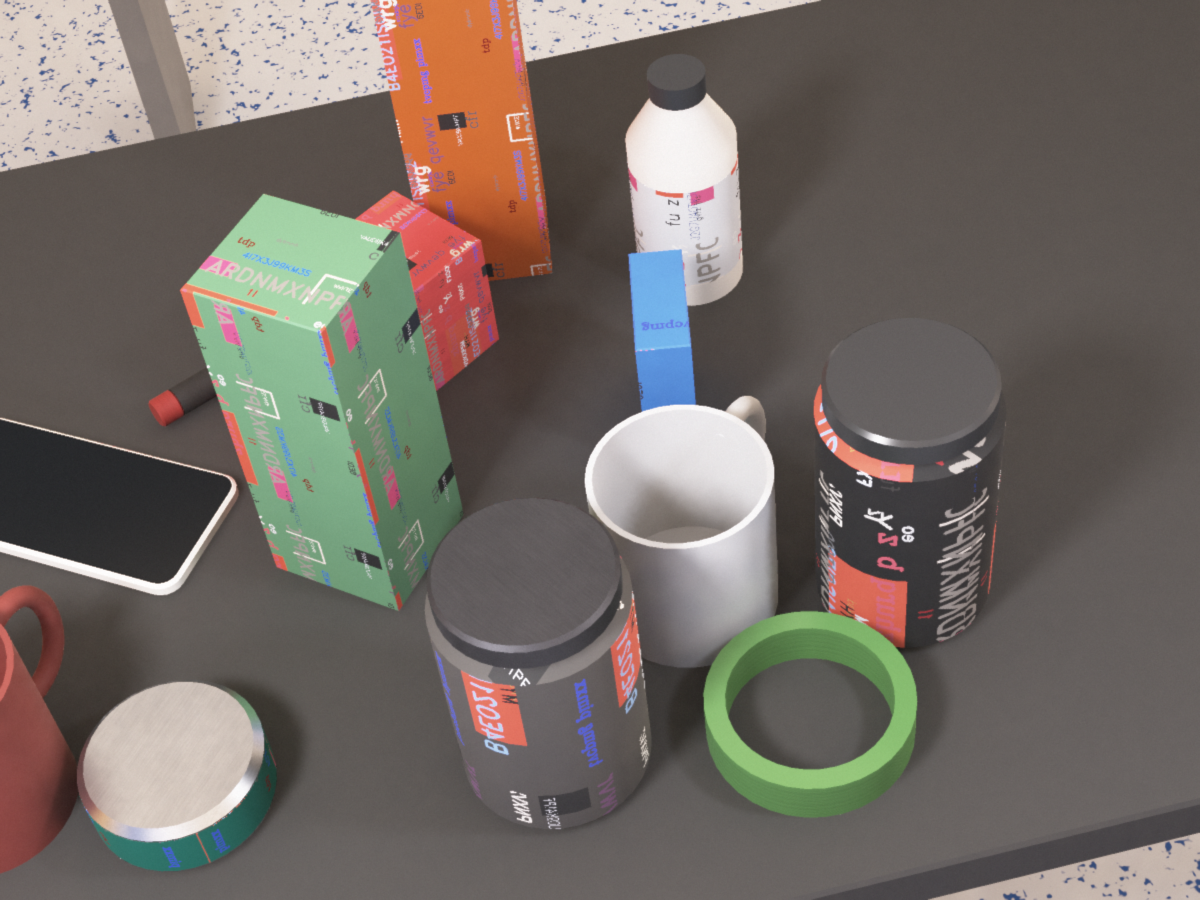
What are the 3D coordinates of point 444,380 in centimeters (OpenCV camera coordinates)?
(-8.4, -3.8, 105.5)

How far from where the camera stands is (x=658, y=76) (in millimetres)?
995

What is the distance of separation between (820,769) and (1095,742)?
12.9 centimetres

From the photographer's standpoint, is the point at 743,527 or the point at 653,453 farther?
the point at 653,453

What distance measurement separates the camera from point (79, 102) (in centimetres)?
256.0

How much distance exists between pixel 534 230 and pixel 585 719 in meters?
0.362

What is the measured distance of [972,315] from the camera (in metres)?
1.056

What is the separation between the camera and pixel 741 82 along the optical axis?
1.206 meters

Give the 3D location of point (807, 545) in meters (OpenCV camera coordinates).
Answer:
(0.102, 0.047, 0.962)

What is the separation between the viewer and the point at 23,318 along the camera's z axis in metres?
1.123

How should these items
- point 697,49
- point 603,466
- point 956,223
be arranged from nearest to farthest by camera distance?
point 603,466, point 956,223, point 697,49

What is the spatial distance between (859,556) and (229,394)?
0.961ft

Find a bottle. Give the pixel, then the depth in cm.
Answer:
(686, 178), 101.1 cm

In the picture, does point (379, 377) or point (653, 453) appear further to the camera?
point (653, 453)

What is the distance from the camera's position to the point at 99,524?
1002mm

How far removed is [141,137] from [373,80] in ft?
1.005

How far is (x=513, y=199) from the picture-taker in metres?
1.063

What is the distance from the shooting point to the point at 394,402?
0.890 metres
